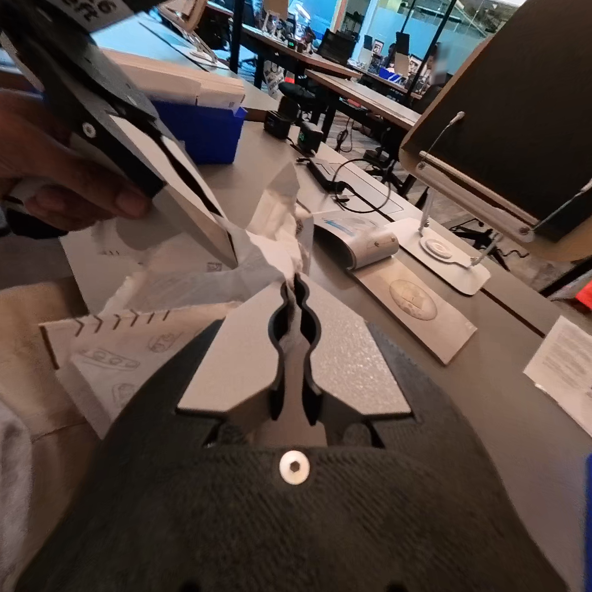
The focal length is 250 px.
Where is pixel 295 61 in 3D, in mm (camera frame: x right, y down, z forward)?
(-6, -1976, 2093)

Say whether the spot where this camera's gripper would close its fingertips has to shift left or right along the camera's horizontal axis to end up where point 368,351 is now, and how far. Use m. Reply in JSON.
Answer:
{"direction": "right", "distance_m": 0.024}

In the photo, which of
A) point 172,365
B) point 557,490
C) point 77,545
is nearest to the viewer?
point 77,545

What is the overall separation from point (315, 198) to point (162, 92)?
318 millimetres

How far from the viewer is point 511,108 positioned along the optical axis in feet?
1.231

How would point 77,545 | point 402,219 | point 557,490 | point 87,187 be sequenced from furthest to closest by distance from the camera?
point 402,219 > point 557,490 > point 87,187 > point 77,545

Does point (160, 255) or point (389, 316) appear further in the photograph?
point (389, 316)

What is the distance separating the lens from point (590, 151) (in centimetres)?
32.8

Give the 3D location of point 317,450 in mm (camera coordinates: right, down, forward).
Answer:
(5, 33, 53)

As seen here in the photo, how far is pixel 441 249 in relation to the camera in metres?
0.542

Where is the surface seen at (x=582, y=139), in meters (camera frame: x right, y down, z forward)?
(0.383, -0.209, 0.333)

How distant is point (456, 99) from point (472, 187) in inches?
6.09

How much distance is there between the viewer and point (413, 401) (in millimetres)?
67

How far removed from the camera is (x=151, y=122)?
16.7 cm

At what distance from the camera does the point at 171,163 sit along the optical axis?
0.168 meters

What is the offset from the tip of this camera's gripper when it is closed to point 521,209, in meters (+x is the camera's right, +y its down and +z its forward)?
(0.331, -0.112, 0.212)

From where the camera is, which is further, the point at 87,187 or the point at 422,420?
the point at 87,187

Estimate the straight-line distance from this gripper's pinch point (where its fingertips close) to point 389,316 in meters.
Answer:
0.259

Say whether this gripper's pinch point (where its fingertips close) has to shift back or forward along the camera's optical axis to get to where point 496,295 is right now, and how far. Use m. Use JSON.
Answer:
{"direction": "forward", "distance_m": 0.348}

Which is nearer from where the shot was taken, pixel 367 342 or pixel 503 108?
pixel 367 342

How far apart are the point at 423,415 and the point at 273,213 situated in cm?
13.7

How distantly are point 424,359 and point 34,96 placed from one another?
16.52 inches

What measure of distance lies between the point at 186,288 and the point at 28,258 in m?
0.443

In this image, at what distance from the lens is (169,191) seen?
0.138 m

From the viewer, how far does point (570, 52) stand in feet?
1.130

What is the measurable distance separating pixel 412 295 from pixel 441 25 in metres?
3.480

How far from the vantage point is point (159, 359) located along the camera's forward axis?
0.133 meters
